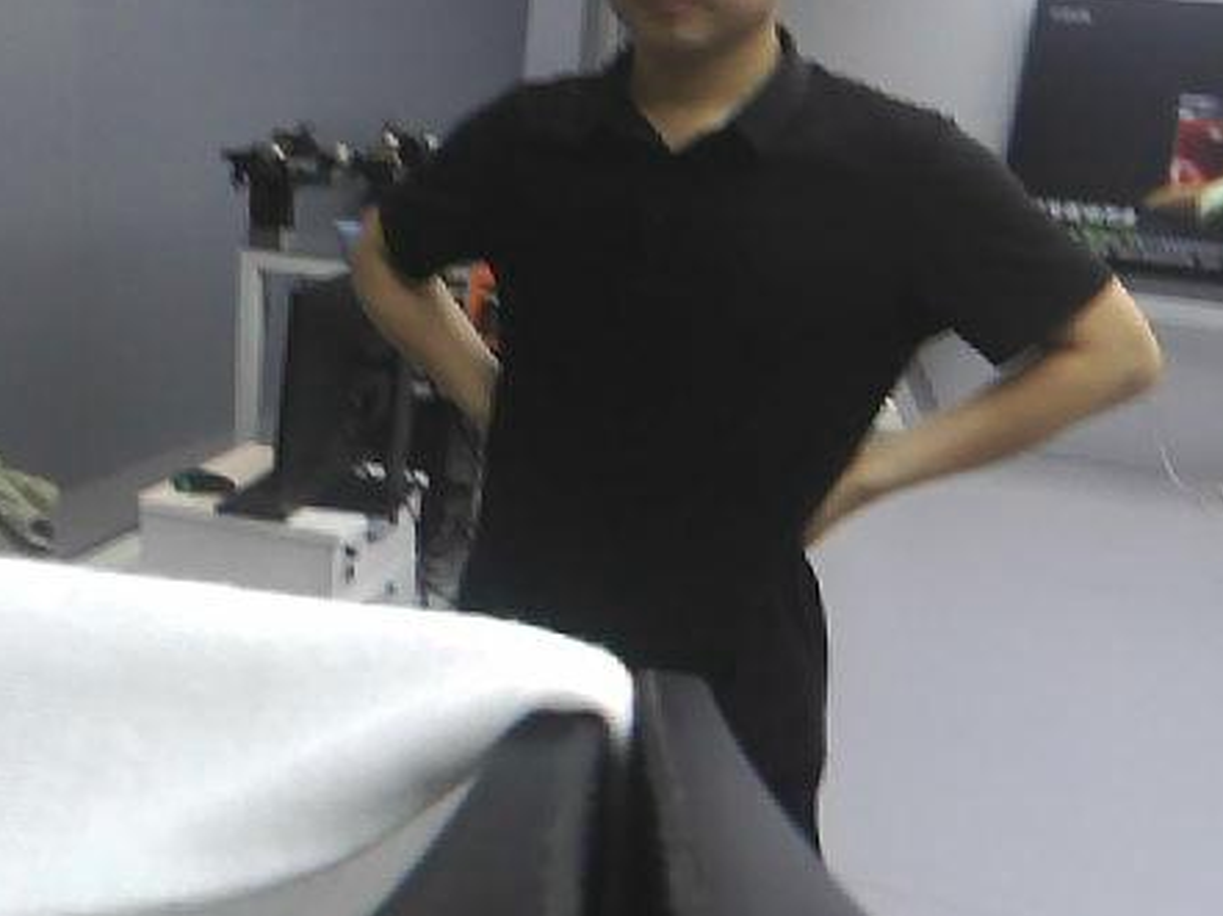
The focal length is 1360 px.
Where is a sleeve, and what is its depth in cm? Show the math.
Location: (1005, 278)
Edges: (925, 197), (1057, 326)
Apparent size = √((1057 - 925)² + (326 - 197)²) = 185 px
Actual size ≈ 13.2 cm
Distance from the camera = focal length · actual size / apparent size = 1360 · 13.2 / 185 = 97.0 cm
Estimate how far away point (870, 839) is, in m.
2.50
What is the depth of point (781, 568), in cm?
110.6
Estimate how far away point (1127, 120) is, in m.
3.38
